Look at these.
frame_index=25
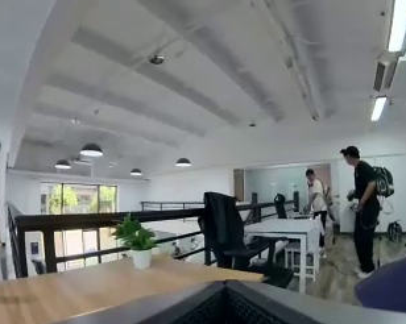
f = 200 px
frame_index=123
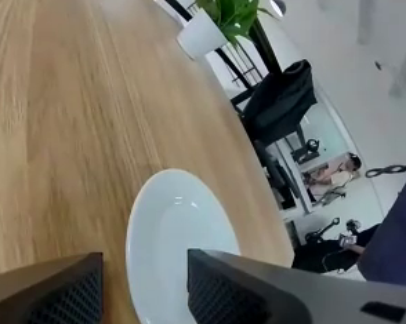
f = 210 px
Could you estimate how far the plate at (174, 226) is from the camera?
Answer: 0.5 feet
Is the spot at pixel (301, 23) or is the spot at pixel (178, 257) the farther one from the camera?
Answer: the spot at pixel (301, 23)
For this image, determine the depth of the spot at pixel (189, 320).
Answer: 0.5 feet
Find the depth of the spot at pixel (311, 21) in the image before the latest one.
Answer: 7.5 feet
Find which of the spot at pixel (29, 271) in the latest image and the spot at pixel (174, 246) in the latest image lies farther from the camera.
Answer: the spot at pixel (174, 246) in the latest image
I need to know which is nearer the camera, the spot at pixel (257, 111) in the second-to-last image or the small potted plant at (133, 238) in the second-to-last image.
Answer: the small potted plant at (133, 238) in the second-to-last image
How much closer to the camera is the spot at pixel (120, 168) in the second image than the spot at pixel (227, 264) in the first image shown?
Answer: 4.4 feet
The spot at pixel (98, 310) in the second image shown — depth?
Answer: 0.3 feet
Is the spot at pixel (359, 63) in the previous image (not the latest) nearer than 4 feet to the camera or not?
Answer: no
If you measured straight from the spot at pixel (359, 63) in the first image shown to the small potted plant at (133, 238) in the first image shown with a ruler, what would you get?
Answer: 14.0 feet
